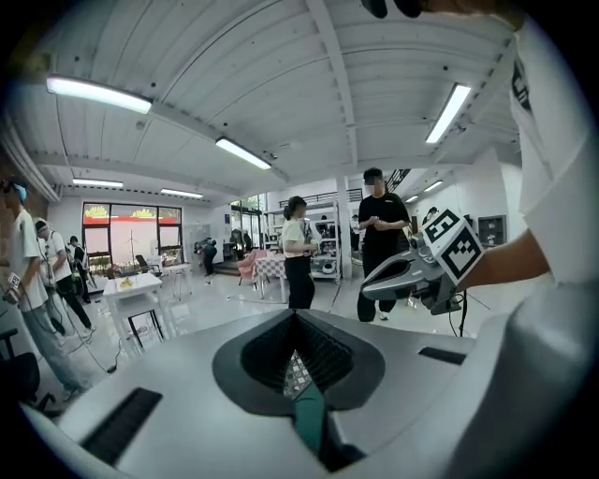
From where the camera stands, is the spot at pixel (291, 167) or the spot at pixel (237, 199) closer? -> the spot at pixel (291, 167)
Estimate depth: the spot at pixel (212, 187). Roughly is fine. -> 3.7 m
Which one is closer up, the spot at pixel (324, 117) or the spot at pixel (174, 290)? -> the spot at pixel (324, 117)
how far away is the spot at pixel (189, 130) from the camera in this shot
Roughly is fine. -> 1.3 m
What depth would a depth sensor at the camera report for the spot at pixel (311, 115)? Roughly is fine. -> 1.7 m
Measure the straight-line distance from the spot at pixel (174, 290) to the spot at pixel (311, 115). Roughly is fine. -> 4.7 m
